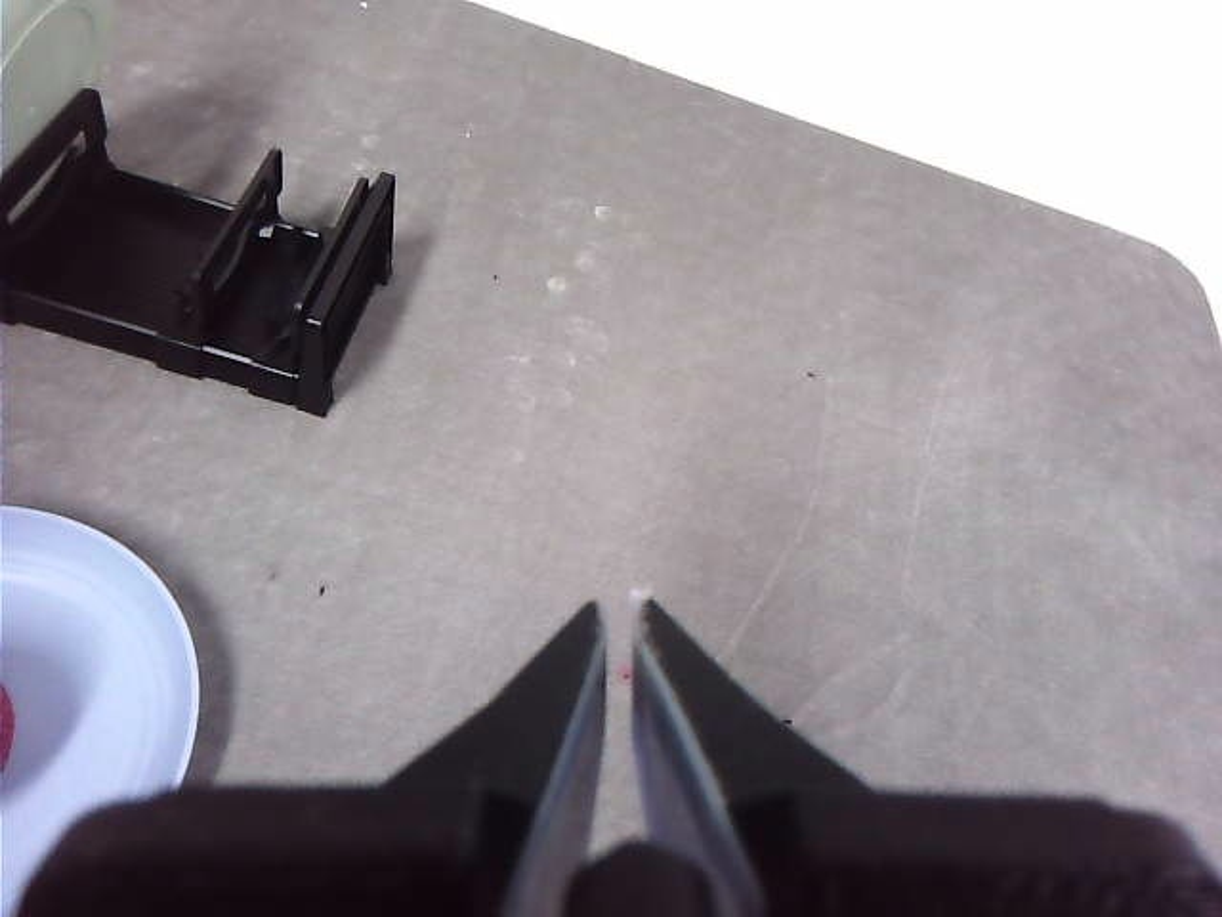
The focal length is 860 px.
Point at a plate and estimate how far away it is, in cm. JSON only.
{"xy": [100, 673], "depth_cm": 38.5}
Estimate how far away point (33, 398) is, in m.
0.441
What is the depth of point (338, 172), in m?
0.577
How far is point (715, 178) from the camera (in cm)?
68.4
